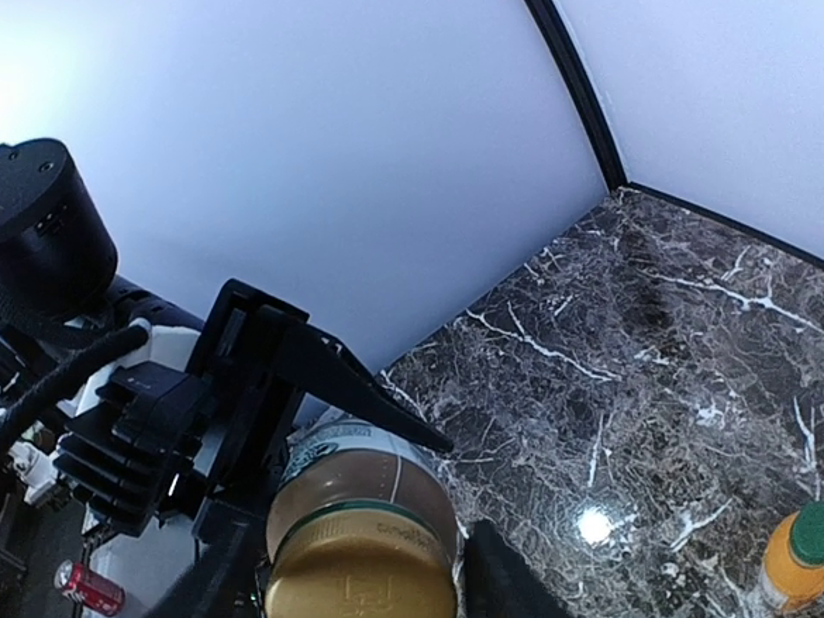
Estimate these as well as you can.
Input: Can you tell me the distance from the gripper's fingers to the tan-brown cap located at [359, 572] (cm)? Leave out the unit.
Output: 1.1
